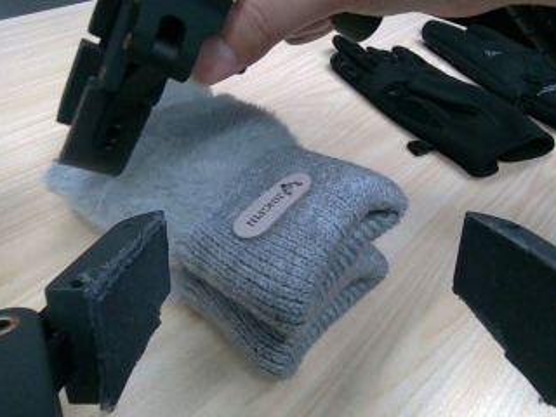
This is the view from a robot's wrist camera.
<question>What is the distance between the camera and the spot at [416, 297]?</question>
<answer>About 20.0 cm</answer>
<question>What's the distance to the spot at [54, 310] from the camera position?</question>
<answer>About 6.4 cm</answer>
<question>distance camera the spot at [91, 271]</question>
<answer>About 6.9 cm</answer>
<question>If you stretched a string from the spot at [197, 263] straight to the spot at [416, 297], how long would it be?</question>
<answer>About 11.9 cm</answer>
